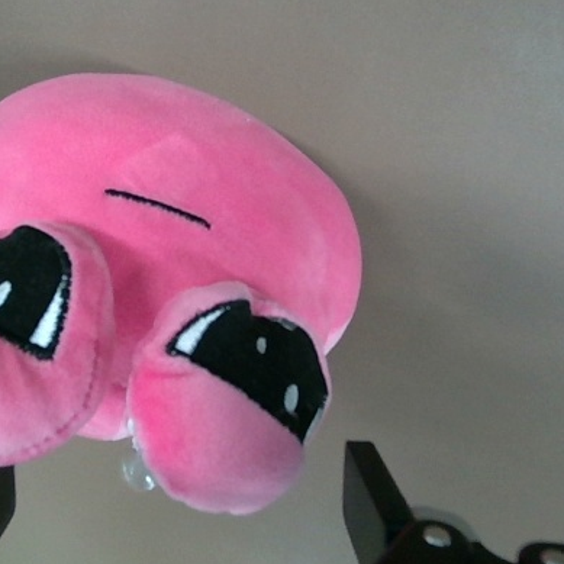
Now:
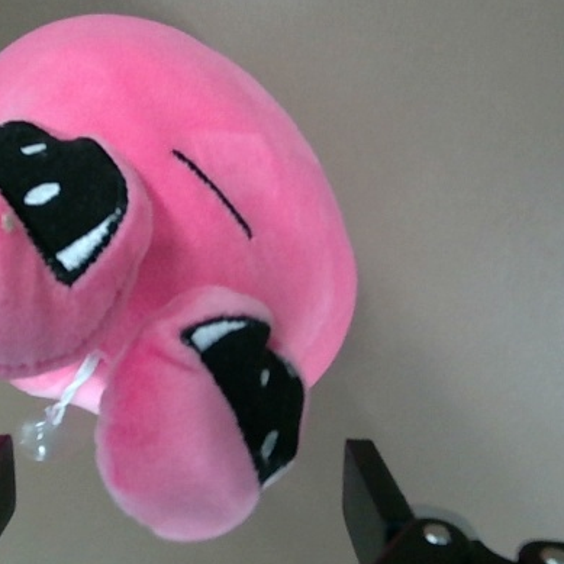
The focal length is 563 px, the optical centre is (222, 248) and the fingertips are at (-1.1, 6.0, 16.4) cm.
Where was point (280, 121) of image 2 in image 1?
[196, 105]
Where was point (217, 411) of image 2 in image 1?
[223, 396]
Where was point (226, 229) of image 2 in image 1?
[183, 232]
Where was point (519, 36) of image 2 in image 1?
out of view
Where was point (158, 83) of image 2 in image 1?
[67, 139]
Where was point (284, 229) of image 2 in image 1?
[239, 201]
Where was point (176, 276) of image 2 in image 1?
[157, 293]
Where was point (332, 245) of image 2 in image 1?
[299, 186]
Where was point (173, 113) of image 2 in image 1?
[90, 159]
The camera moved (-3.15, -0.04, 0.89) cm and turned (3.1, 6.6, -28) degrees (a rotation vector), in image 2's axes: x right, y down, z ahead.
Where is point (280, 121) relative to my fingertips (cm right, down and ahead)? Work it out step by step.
Match in image 1: (196, 105)
Lens distortion: small
With the camera's turn undone = (196, 105) rotated by (-3.1, -6.6, 28) degrees = (197, 124)
Shift in x = 197 - 280 = -83 px
Pixels from centre = 197 - 222 = -25 px
Depth = (focal length * move right - pixels from centre * move ahead) / shift = (563 * (-3.15) - (-25) * 0.89) / (-83) = (-1773.45 - (-22.25)) / (-83) = -1751.2 / (-83) = 21.1 cm
Right of the camera = (x - centre x) * depth / focal length = (280 - 222) * 21.1 / 563 = 2.2 cm
Down from the camera = (y - centre y) * depth / focal length = (121 - 248) * 21.1 / 563 = -4.8 cm
From the fingertips = (right, down, depth) - fingertips = (2.2, -4.8, 21.1) - (-1.1, 6.0, 16.4) = (3.3, -10.8, 4.7) cm
Between the fingers? no
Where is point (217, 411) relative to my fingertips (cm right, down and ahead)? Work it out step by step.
Match in image 1: (223, 396)
Lens distortion: small
With the camera's turn undone = (223, 396) rotated by (-3.1, -6.6, 28) degrees = (81, 397)
Shift in x = 81 - 217 = -136 px
Pixels from centre = 81 - 222 = -141 px
Depth = (focal length * move right - pixels from centre * move ahead) / shift = (563 * (-3.15) - (-141) * 0.89) / (-136) = (-1773.45 - (-125.49)) / (-136) = -1647.96 / (-136) = 12.1 cm
Right of the camera = (x - centre x) * depth / focal length = (217 - 222) * 12.1 / 563 = -0.1 cm
Down from the camera = (y - centre y) * depth / focal length = (411 - 248) * 12.1 / 563 = 3.5 cm
From the fingertips = (right, down, depth) - fingertips = (-0.1, 3.5, 12.1) - (-1.1, 6.0, 16.4) = (1.0, -2.5, -4.3) cm
Between the fingers? no
